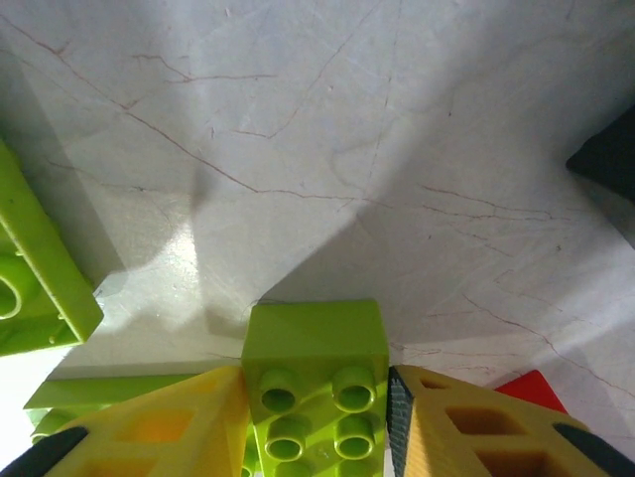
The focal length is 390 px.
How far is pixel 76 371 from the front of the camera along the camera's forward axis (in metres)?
0.109

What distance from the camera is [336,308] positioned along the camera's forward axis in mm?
96

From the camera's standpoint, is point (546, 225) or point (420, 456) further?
point (546, 225)

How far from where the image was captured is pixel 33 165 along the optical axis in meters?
0.082

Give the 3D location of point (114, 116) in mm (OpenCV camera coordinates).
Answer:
(-40, -25, 78)

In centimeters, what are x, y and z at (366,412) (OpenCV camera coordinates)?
(1.2, 4.0, 8.9)

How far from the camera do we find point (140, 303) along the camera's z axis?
0.323ft

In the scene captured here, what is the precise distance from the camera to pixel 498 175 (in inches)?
3.27

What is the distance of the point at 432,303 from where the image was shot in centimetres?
9.8

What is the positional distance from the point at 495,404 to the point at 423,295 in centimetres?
3.2

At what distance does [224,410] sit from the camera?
0.235 feet

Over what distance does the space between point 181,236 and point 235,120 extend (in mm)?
30

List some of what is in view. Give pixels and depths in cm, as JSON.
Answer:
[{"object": "lime-green brick", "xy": [316, 343], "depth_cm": 8.6}]

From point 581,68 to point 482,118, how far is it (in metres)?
0.019

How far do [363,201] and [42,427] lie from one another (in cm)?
10.2

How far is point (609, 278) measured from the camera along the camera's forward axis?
0.311ft
